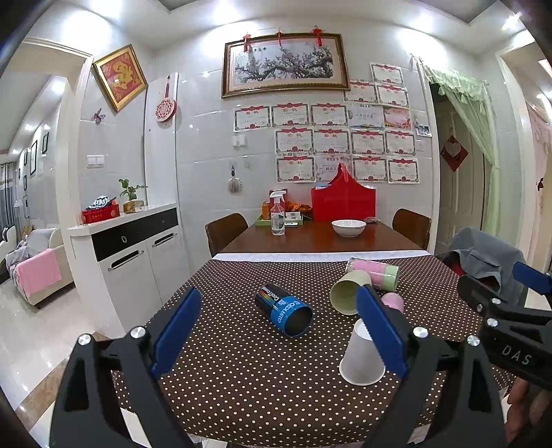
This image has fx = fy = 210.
Along the camera's viewing axis, the blue-black can is 35 cm out.
The blue-black can has a width of 6 cm.
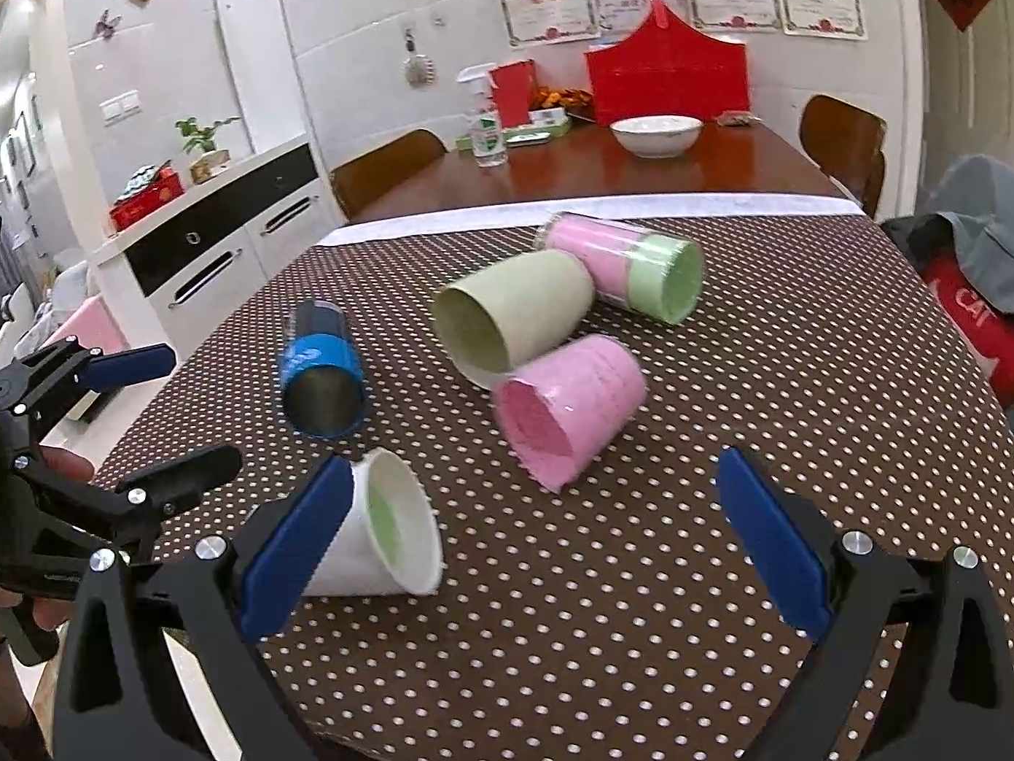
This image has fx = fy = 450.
Along the camera's viewing axis, the white bowl is 70 cm out.
